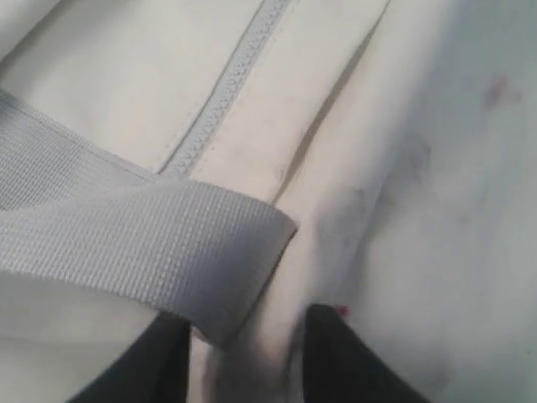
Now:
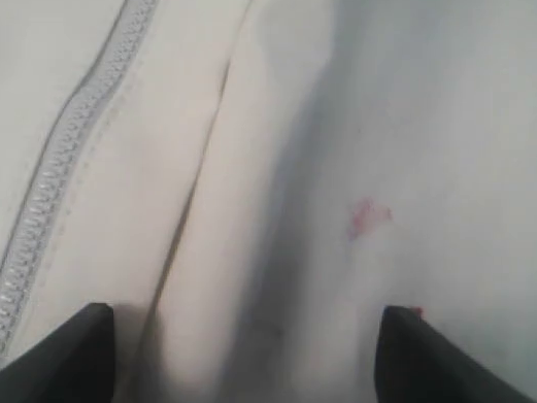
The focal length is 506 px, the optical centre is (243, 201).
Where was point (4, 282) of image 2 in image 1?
[219, 96]
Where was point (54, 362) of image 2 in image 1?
on the gripper
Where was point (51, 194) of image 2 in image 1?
[257, 44]
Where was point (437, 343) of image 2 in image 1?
on the gripper
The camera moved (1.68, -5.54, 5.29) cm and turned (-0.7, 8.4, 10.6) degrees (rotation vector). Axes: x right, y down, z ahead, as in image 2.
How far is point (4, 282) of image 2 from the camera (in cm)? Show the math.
Same point in image 1: (219, 96)
Lens distortion: small
With the camera's turn undone = (219, 96) rotated by (0.7, -8.4, -10.6) degrees = (124, 101)
Shift in y = 101 - 282 = -181 px
Pixels from centre = 101 - 201 = -100 px
Depth = (focal length * move down - pixels from centre * move ahead) / shift = (506 * (-5.54) - (-100) * 5.29) / (-181) = (-2803.24 - (-529)) / (-181) = -2274.24 / (-181) = 12.6 cm
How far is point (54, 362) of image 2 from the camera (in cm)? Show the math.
Same point in image 1: it moves with the camera, so can't triangulate
Depth by eye ~ 8.7 cm
